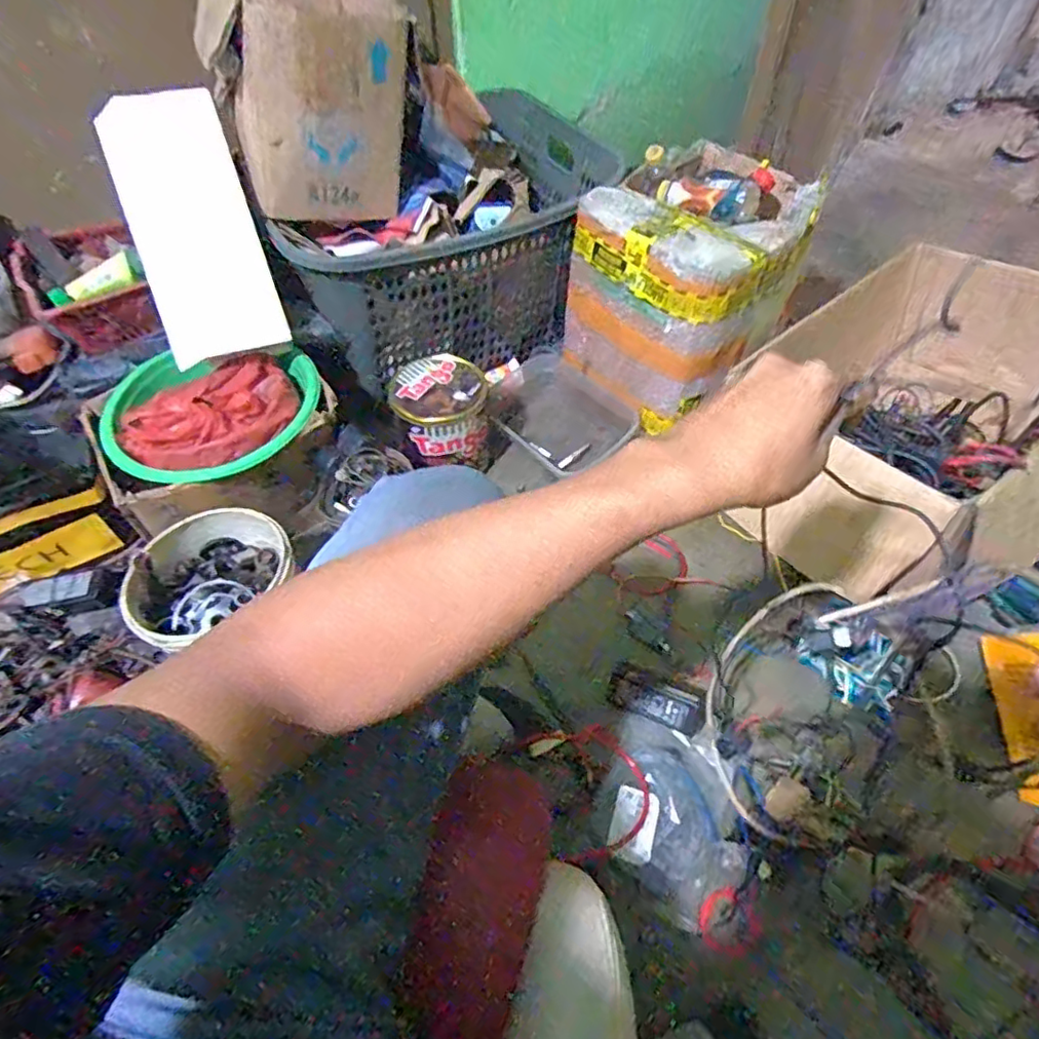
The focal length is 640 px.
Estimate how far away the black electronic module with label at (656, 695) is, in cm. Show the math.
Edge pixels: (609, 679), (704, 717)
Actual size: about 12.7 cm
Apparent size = sqrt((704 - 609)^2 + (717 - 679)^2) = 102 px
Distance = focal length * actual size / apparent size = 640 * 12.7 / 102 = 79.7 cm
